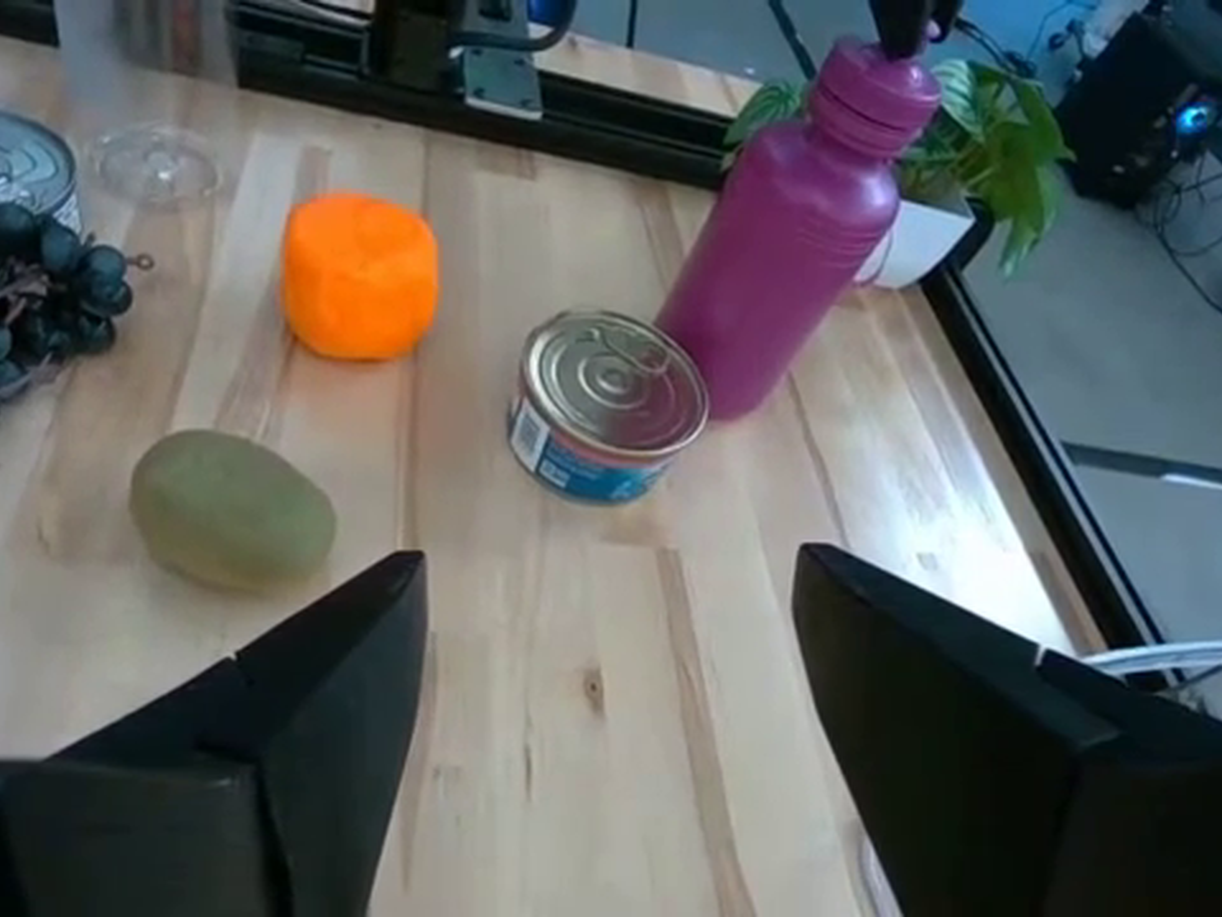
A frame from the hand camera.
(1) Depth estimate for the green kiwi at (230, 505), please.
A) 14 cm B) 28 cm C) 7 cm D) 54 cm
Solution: B) 28 cm
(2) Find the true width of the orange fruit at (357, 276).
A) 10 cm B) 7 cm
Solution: B) 7 cm
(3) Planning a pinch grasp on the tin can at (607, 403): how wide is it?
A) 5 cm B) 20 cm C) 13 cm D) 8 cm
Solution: D) 8 cm
